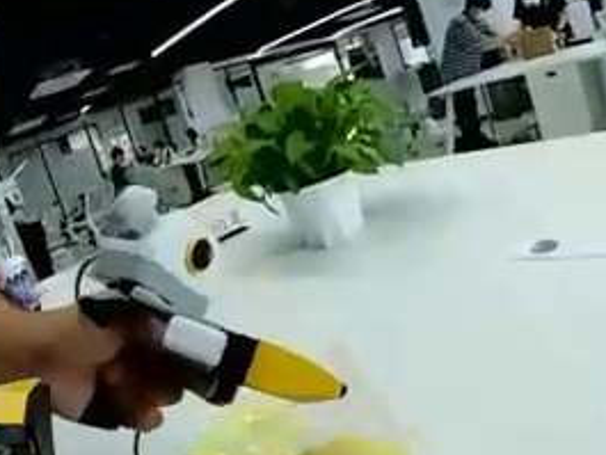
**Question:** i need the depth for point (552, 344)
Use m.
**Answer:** 0.414 m

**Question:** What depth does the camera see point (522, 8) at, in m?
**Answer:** 3.648 m

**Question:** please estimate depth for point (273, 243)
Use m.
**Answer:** 1.092 m

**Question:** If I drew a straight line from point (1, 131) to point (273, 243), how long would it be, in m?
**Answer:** 5.513 m

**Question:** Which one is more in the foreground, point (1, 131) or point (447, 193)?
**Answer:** point (447, 193)

